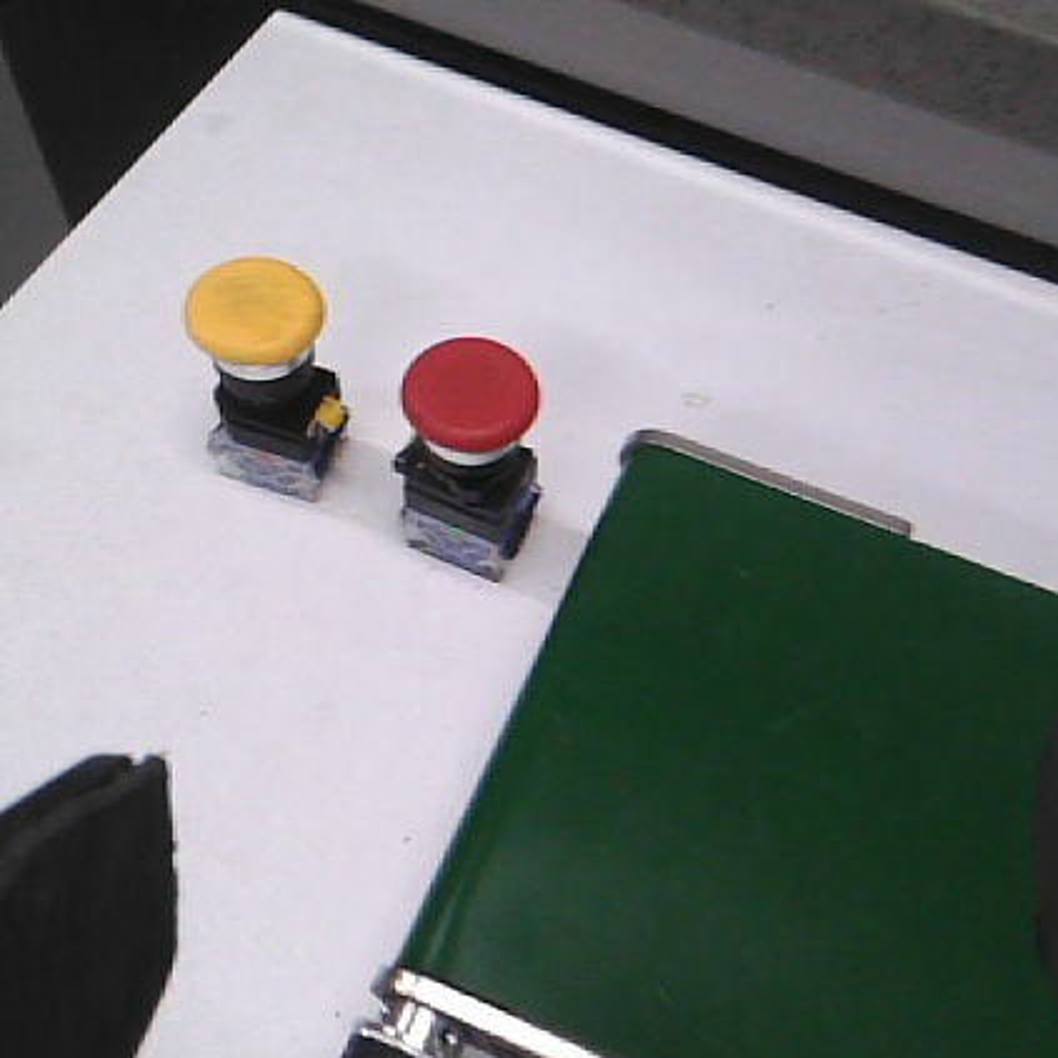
1. Could you tell me whether the red-capped button seen at (468, 393) would fit into a gap 70 mm wide?
Yes
2. For a two-finger grasp, how wide is the yellow button seen at (253, 311)?
37 mm
3. So how far away from us is the red-capped button seen at (468, 393) in this picture?
330 mm
